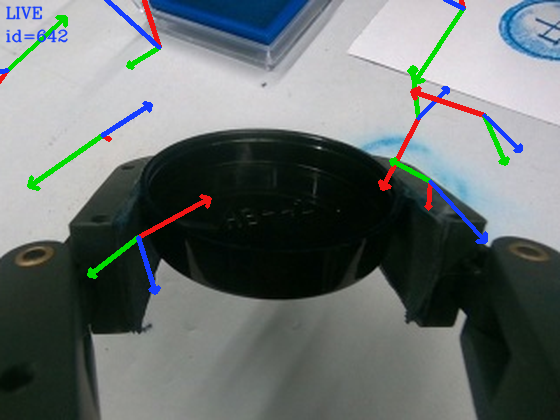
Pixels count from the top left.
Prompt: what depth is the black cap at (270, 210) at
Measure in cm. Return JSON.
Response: {"result_cm": 9}

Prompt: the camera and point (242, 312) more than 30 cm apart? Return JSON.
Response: {"result": false}

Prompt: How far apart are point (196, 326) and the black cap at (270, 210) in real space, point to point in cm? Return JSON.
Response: {"result_cm": 7}

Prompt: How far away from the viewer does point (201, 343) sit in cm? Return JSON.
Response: {"result_cm": 13}

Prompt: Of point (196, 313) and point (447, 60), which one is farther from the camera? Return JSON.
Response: {"result": "point (447, 60)"}

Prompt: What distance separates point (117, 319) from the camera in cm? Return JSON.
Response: {"result_cm": 8}

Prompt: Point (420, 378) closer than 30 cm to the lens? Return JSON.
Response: {"result": true}

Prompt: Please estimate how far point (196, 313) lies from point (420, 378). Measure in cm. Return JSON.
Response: {"result_cm": 8}

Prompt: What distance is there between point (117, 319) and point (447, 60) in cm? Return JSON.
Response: {"result_cm": 18}

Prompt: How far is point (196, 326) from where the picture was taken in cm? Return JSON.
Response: {"result_cm": 14}

